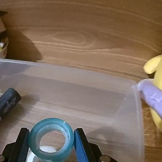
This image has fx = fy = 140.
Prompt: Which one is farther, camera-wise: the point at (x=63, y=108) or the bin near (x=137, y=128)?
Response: The point at (x=63, y=108) is deeper.

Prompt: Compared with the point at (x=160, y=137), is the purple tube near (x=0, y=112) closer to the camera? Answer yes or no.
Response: yes

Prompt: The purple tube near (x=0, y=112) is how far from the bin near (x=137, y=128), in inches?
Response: I'd say 6.6 in.

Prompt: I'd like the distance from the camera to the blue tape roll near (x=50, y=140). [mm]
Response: Maybe 173 mm.

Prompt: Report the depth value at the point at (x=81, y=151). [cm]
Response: It's about 9.1 cm away.

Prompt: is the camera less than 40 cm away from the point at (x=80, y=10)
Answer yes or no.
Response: yes

